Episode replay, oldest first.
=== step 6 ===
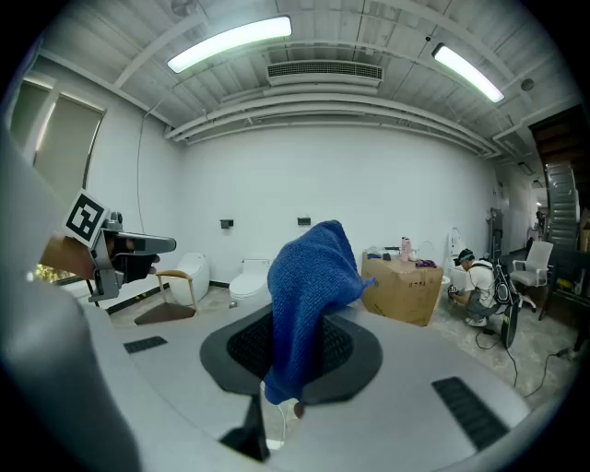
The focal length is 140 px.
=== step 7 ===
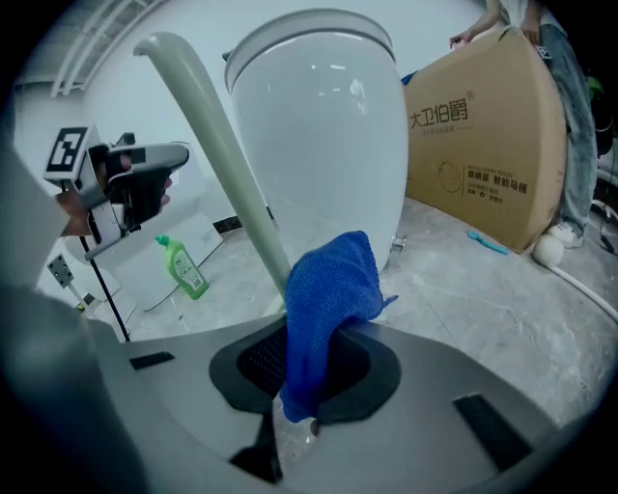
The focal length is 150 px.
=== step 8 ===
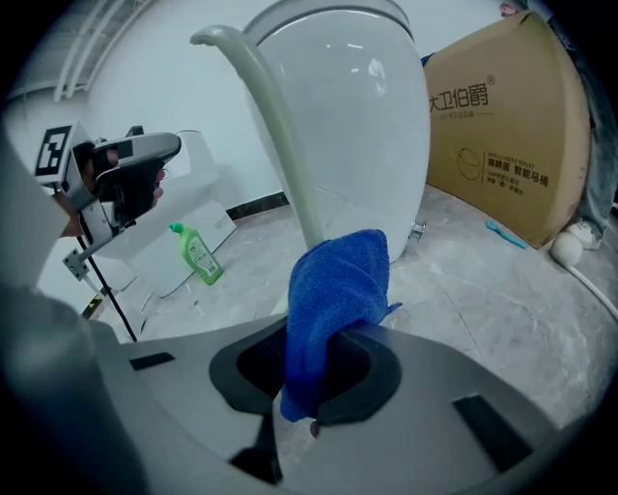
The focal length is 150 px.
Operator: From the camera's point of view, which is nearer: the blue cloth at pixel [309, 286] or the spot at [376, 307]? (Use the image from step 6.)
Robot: the blue cloth at pixel [309, 286]
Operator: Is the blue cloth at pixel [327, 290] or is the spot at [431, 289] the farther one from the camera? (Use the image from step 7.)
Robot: the spot at [431, 289]
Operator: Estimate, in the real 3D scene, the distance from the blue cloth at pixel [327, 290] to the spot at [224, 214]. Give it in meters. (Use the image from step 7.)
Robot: 1.06 m
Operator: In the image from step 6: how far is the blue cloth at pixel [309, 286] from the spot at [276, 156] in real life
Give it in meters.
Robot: 2.03 m
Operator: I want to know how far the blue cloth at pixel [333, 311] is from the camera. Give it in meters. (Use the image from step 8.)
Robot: 0.08 m
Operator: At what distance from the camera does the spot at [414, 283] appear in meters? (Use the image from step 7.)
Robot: 0.28 m
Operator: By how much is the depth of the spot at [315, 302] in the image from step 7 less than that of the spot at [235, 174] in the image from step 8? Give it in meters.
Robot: 0.74 m
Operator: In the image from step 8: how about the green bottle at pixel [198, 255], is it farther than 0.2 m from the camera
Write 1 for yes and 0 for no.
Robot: 1
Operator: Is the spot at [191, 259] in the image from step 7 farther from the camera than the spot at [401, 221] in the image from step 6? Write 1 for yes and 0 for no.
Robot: 0
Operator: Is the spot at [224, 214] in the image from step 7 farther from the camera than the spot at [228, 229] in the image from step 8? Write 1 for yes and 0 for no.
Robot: 1
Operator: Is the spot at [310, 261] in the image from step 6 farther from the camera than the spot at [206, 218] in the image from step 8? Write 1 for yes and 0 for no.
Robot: 0
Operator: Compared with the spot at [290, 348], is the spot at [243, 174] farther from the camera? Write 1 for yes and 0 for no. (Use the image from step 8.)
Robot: 1
